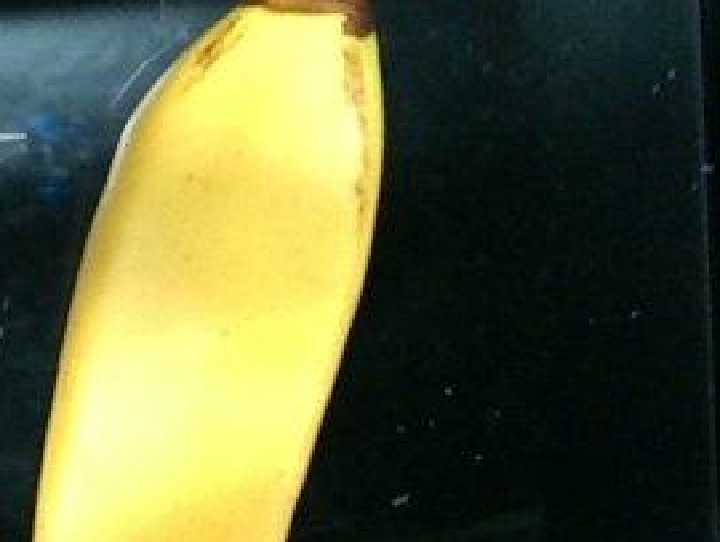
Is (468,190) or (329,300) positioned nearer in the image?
(329,300)

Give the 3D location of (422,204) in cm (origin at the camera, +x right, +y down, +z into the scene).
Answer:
(1.1, -1.3, 20.1)

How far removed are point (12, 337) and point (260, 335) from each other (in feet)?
0.257

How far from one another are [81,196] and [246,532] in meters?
0.080

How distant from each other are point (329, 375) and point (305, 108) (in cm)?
3.3

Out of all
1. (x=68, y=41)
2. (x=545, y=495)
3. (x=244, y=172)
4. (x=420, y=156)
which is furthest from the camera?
(x=545, y=495)

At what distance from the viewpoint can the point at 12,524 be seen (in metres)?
0.191

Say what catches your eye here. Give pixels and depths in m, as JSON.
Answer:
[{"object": "banana", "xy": [206, 383], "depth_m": 0.125}]

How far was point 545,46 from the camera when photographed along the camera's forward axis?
0.202 metres

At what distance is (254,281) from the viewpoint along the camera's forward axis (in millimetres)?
125

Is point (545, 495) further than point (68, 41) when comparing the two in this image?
Yes

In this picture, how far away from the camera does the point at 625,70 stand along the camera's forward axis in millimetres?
207

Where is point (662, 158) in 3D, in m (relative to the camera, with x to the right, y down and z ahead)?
(0.058, -0.022, 0.213)

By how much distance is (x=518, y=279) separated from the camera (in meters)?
0.210

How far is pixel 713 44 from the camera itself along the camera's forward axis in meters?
0.206

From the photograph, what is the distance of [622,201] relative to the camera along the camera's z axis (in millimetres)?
213

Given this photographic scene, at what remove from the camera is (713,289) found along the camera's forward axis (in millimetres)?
220

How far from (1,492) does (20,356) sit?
0.089ft
